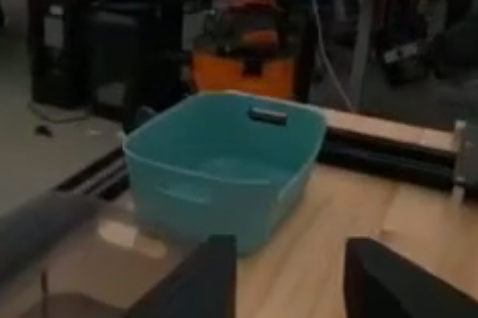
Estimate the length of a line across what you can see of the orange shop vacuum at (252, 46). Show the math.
Actual size ≈ 44.4 cm
Endpoints: (195, 43), (297, 49)
Size in the image = sqrt((297 - 195)^2 + (49 - 43)^2) = 102 px
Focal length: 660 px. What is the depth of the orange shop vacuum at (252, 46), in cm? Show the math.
Distance = focal length * actual size / size in the image = 660 * 44.4 / 102 = 287.3 cm
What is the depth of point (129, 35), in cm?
292.9
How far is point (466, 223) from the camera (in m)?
0.650
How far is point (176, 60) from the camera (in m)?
3.079
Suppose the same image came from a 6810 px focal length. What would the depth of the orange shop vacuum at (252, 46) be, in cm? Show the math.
Distance = focal length * actual size / size in the image = 6810 * 44.4 / 102 = 2964.4 cm
